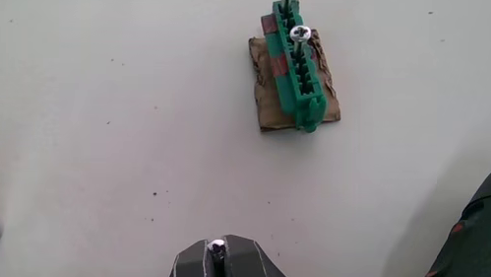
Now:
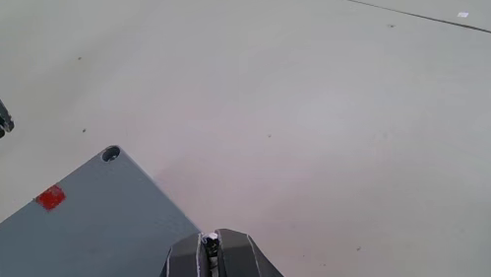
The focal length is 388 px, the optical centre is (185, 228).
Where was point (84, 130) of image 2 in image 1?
out of view
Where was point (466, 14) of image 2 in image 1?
out of view
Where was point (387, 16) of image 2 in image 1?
out of view
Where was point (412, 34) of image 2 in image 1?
out of view
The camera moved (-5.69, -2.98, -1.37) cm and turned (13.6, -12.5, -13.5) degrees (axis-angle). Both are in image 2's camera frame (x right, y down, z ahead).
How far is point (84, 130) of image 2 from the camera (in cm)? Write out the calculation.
Same point in image 1: out of view, so can't triangulate
Depth by eye ≈ 21.9 cm
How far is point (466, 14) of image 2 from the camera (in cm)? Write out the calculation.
Same point in image 1: out of view, so can't triangulate
Depth by eye ≈ 22.0 cm
